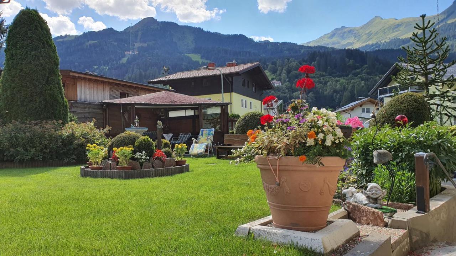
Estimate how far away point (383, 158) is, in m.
3.852
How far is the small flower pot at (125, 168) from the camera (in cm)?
766.0
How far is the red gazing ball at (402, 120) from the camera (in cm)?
664.8
